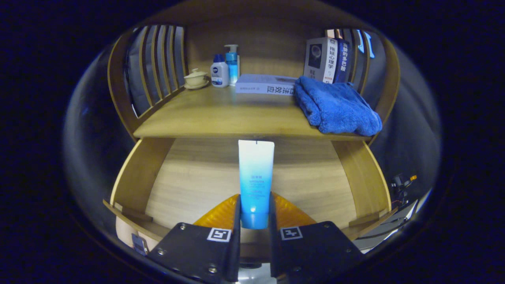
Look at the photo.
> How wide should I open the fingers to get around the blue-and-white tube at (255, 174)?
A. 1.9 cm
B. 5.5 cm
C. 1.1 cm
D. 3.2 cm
D.
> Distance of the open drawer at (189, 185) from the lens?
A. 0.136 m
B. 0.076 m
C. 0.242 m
C.
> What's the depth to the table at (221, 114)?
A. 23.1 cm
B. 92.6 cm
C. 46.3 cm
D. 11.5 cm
A.
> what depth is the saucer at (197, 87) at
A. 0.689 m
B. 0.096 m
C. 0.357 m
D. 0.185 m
C.
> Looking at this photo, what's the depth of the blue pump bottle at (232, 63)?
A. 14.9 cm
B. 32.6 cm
B.
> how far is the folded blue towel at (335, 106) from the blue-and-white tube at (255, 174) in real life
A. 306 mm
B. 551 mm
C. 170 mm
C.
